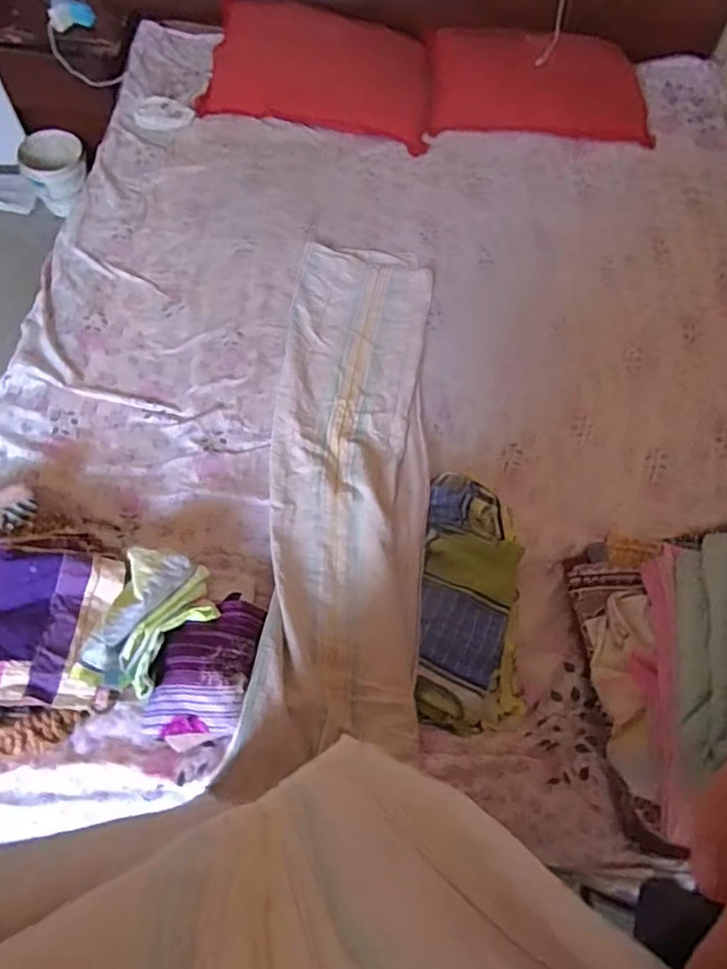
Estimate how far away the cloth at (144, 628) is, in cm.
87.1
